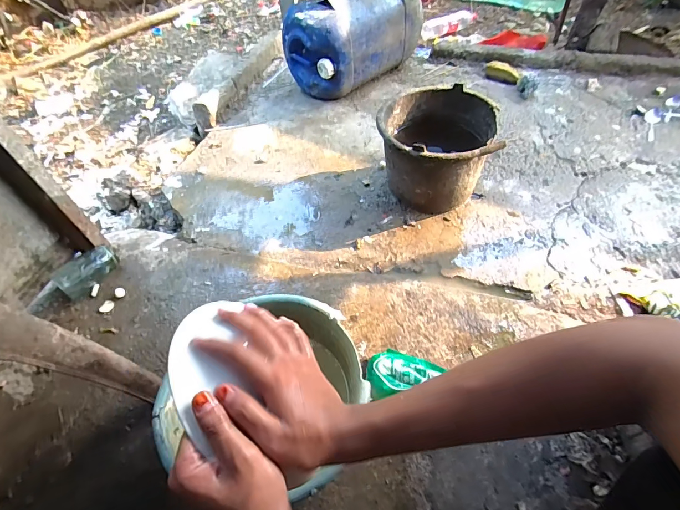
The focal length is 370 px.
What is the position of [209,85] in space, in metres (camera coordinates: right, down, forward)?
(-0.558, -0.727, 1.567)

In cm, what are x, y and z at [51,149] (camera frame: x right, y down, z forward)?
(-128.5, -47.1, 163.1)

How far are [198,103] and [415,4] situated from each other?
0.893 metres

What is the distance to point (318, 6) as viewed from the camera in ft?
4.083

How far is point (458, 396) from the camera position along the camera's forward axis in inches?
11.14

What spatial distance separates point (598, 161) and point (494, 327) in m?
0.730

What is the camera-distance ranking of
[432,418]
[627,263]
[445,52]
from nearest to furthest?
[432,418] → [627,263] → [445,52]

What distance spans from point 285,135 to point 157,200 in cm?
48.7

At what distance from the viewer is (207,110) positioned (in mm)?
1338

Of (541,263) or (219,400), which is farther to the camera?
(541,263)

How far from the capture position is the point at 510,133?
121.4cm

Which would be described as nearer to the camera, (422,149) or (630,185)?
(422,149)

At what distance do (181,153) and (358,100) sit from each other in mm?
692

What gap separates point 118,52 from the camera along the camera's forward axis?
2301mm

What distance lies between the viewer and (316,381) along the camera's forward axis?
0.345 m

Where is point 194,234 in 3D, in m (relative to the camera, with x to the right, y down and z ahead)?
(-0.400, -0.057, 1.008)

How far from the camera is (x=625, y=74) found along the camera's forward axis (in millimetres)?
1363

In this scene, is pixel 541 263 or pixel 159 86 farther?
pixel 159 86

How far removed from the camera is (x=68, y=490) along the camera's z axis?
591mm

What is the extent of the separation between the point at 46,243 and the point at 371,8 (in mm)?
1238

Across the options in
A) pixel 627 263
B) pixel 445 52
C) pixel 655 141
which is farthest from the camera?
pixel 445 52

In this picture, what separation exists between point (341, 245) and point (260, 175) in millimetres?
405

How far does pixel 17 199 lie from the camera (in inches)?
31.04
